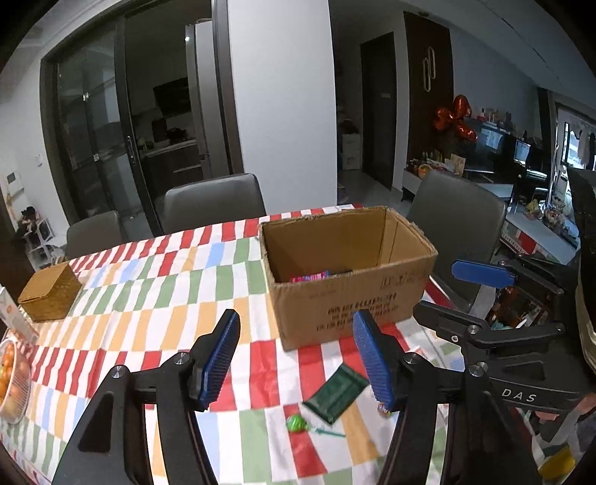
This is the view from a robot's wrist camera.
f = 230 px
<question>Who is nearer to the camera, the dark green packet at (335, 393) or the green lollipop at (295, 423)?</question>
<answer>The green lollipop.</answer>
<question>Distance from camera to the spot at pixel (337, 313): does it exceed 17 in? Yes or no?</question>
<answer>No.</answer>
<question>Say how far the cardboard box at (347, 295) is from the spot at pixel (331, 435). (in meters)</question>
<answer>0.19 m.</answer>
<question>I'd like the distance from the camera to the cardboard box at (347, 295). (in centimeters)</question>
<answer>27 cm.</answer>
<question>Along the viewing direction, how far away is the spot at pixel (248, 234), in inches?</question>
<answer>25 in.</answer>
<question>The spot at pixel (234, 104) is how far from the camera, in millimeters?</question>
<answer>1104 mm.</answer>
